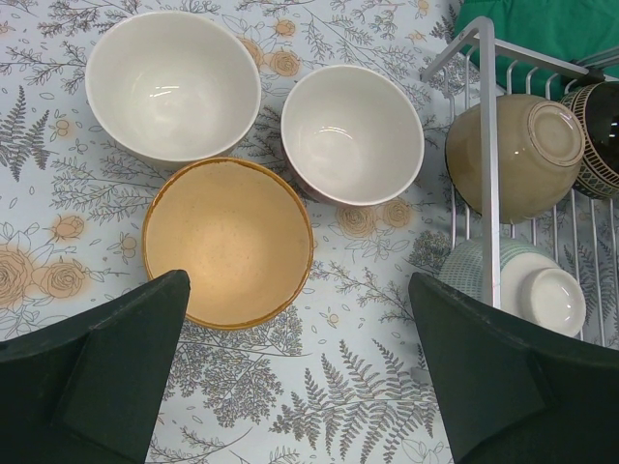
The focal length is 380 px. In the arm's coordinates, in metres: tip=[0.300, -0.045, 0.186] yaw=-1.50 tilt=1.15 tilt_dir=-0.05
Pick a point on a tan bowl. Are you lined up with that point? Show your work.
Tan bowl: pixel (226, 222)
Going straight down, the gripper lands at: (252, 303)
Gap right in the image ≈ -0.019 m
Gap up in the image ≈ 0.065 m
Image right, in the arm's axes = (cos(yaw), sin(yaw)) = (cos(-1.50), sin(-1.50)) = (0.071, -0.997)
Image up, in the arm's axes = (-sin(yaw), cos(yaw)) = (0.997, 0.071)
Move = gap right × image right + gap up × image up = -0.019 × (0.071, -0.997) + 0.065 × (0.997, 0.071) = (0.063, 0.024) m
New position = tip + move = (0.300, -0.045) + (0.063, 0.024) = (0.363, -0.021) m
Length of the move = √(0.063² + 0.024²) = 0.067 m
Lined up (within 0.02 m)? 0.067 ≥ 0.02, so no
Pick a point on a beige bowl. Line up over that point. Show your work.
Beige bowl: pixel (540, 132)
Going straight down, the gripper lands at: (252, 303)
Gap right in the image ≈ 0.197 m
Gap up in the image ≈ 0.126 m
Image right, in the arm's axes = (cos(yaw), sin(yaw)) = (cos(-1.50), sin(-1.50)) = (0.071, -0.997)
Image up, in the arm's axes = (-sin(yaw), cos(yaw)) = (0.997, 0.071)
Move = gap right × image right + gap up × image up = 0.197 × (0.071, -0.997) + 0.126 × (0.997, 0.071) = (0.140, -0.187) m
New position = tip + move = (0.300, -0.045) + (0.140, -0.187) = (0.440, -0.232) m
Length of the move = √(0.140² + (-0.187)²) = 0.234 m
Lined up before moving (within 0.02 m)? 0.234 ≥ 0.02, so no
